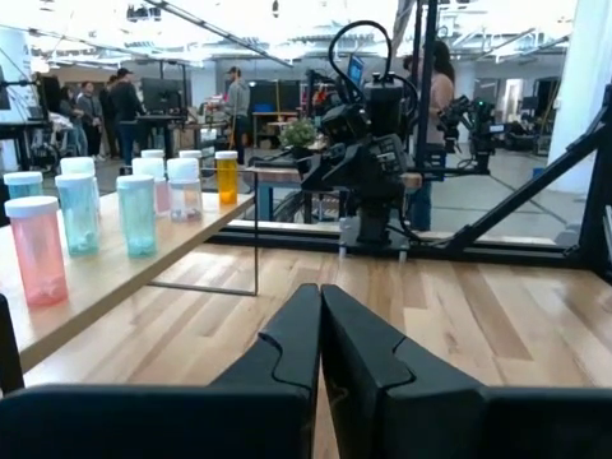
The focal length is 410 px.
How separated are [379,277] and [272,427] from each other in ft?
2.122

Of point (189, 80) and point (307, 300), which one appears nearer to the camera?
point (307, 300)

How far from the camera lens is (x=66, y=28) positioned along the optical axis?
4462mm

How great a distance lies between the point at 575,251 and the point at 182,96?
4.485 meters

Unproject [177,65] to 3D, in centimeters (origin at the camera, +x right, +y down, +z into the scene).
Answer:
(-143.7, -183.4, 455.8)

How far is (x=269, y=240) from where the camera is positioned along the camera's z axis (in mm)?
805

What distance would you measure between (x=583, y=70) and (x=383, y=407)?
4.717 meters

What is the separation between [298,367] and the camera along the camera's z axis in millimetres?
63

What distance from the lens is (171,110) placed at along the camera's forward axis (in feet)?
14.818

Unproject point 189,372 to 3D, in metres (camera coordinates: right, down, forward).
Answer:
(-0.120, 0.147, 0.418)

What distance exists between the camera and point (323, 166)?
67.7 centimetres

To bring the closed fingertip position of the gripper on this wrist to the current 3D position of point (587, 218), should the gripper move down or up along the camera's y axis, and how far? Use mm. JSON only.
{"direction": "up", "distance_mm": 38}

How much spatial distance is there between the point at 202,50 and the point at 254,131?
42.47 inches

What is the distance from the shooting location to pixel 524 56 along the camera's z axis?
4240mm

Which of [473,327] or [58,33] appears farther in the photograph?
[58,33]

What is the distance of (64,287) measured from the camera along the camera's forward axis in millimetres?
256

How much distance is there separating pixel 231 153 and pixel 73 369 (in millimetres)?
293

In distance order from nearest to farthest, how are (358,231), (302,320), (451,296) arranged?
(302,320), (451,296), (358,231)

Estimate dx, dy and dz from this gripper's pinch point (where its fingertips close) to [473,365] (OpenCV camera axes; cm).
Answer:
(17.2, 12.4, 33.4)

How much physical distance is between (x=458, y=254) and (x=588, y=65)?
406.8 cm

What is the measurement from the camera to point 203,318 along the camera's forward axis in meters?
0.529

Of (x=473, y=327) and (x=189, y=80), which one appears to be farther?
(x=189, y=80)

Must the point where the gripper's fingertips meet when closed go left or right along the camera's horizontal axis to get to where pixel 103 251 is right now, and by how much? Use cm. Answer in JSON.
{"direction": "left", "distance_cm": 17.5}

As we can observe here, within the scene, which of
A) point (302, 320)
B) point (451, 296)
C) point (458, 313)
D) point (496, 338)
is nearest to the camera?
point (302, 320)

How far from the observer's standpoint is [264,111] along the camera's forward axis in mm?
4557

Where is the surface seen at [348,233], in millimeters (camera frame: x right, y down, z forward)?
(82, 9, 808)

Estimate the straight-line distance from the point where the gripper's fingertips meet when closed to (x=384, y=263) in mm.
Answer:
639
